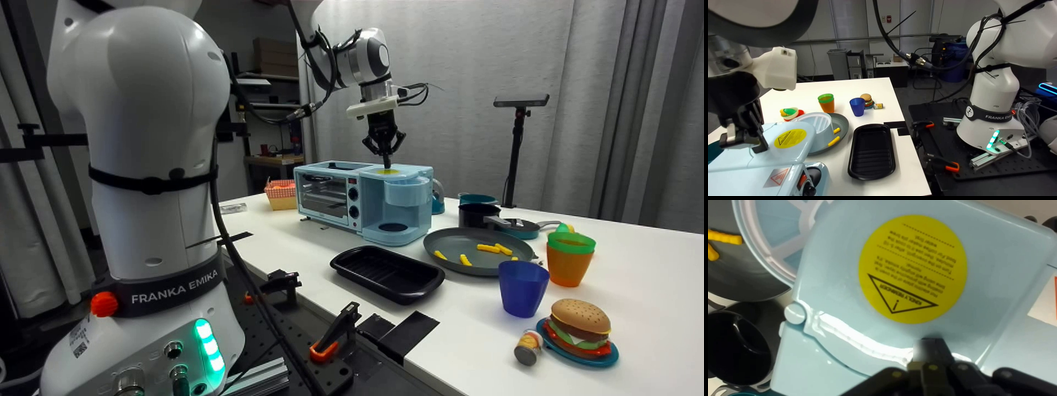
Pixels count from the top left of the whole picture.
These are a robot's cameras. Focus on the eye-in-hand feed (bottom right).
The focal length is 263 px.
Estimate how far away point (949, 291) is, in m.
0.159
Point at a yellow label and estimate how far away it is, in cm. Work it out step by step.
Position in the image: (913, 269)
Opposite edges: (858, 269), (966, 269)
Span in pixels = 966 − 858 = 108 px
Physical span ≈ 6.4 cm
Depth = focal length × physical span ÷ span in pixels = 263 × 6.4 ÷ 108 = 15.6 cm
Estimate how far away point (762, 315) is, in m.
0.365
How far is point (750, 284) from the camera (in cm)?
38.6
